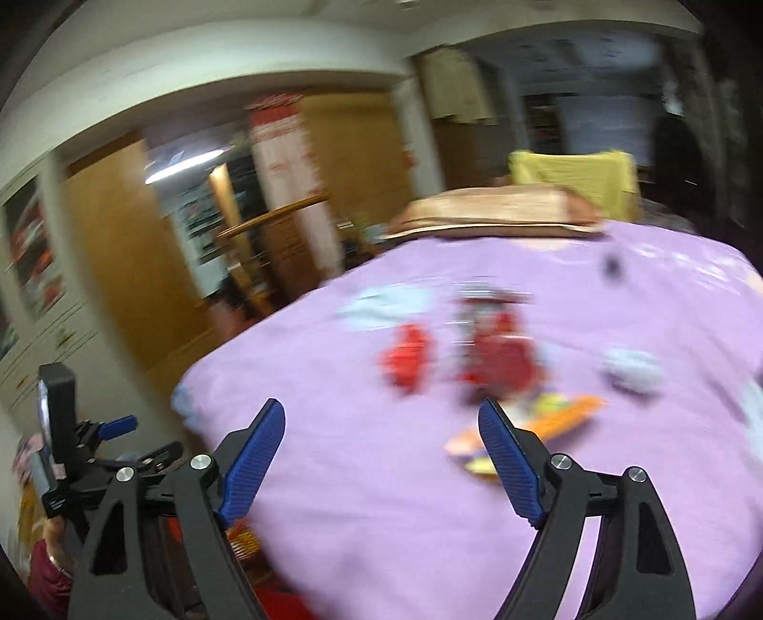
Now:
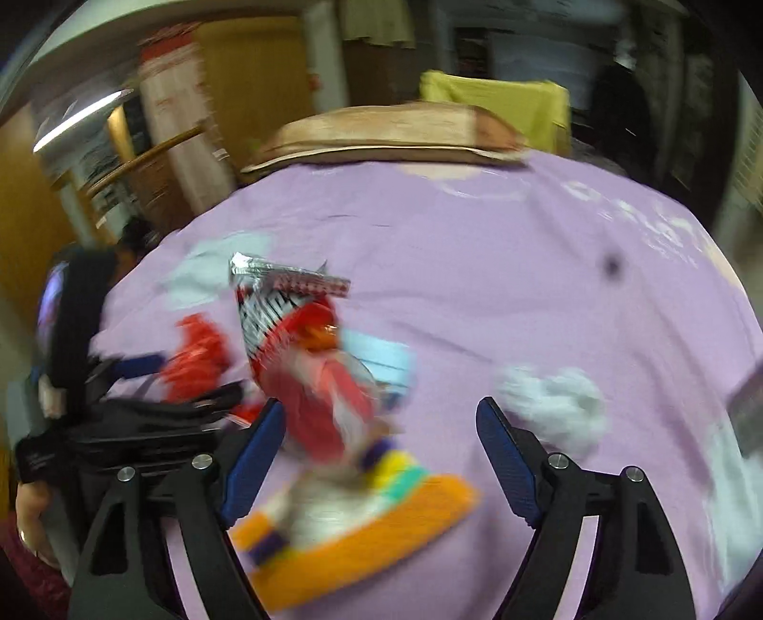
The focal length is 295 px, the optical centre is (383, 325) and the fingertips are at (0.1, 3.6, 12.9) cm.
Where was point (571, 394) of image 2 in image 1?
[646, 360]
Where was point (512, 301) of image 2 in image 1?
[604, 324]
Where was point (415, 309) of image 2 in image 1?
[543, 329]
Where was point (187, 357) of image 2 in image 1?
[410, 347]
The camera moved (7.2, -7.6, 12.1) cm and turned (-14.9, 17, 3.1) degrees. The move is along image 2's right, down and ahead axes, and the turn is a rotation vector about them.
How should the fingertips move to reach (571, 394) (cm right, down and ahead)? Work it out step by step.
Same point in image 1: (646, 360)
Lens distortion: noticeable, but triangulation still works here
Corrected for the turn = (646, 360) rotated by (14.9, -17, -3.1) degrees = (519, 273)
Disparity in y = 273 - 394 = -121 px
Pixels from centre = 273 - 325 = -52 px
Depth = (focal length * move down - pixels from centre * move ahead) / disparity = (295 * (-7.6) - (-52) * 12.1) / (-121) = (-2242 - (-629.2)) / (-121) = -1612.8 / (-121) = 13.3 cm
Right of the camera: about 10.2 cm
Down from the camera: about 3.7 cm
From the fingertips = (right, down, depth) - fingertips = (10.2, 3.7, 13.3) - (0.1, 3.6, 12.9) = (10.1, 0.1, 0.4) cm
Is that point where the fingertips would close? no
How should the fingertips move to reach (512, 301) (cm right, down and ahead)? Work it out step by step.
Same point in image 1: (604, 324)
Lens distortion: noticeable, but triangulation still works here
Corrected for the turn = (604, 324) rotated by (14.9, -17, -3.1) degrees = (492, 243)
Disparity in y = 243 - 301 = -58 px
Pixels from centre = 243 - 325 = -82 px
Depth = (focal length * move down - pixels from centre * move ahead) / disparity = (295 * (-7.6) - (-82) * 12.1) / (-58) = (-2242 - (-992.2)) / (-58) = -1249.8 / (-58) = 21.5 cm
Right of the camera: about 10.1 cm
Down from the camera: about -1.9 cm
From the fingertips = (right, down, depth) - fingertips = (10.1, -1.9, 21.5) - (0.1, 3.6, 12.9) = (10.0, -5.5, 8.6) cm
Is that point where the fingertips would close? no
